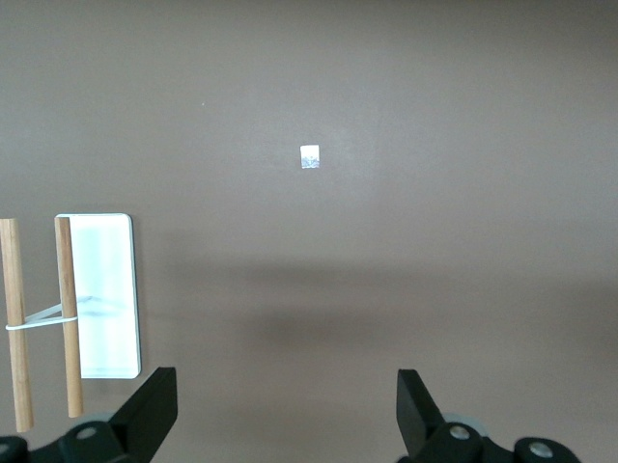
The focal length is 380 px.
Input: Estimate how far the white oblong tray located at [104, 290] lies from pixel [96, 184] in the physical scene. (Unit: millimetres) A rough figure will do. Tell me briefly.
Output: roughly 152 mm
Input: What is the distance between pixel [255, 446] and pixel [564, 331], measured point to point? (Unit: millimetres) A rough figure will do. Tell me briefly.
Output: I get 481 mm.
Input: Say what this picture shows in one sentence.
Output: Black gripper fingers point toward a grey-brown surface with a small silvery square on it, while two wooden rods joined by a pale band and a white rounded rectangle sit at the left.
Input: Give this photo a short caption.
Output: Gripper above a mostly bare surface
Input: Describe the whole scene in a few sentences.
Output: A plain grey-brown surface fills most of the view, with a small, shiny, silvery square lying on it near the upper middle. On the left are two upright wooden rods joined by a pale band, next to a white rectangular object with rounded corners. Two black gripper fingers reach in from the bottom edge.
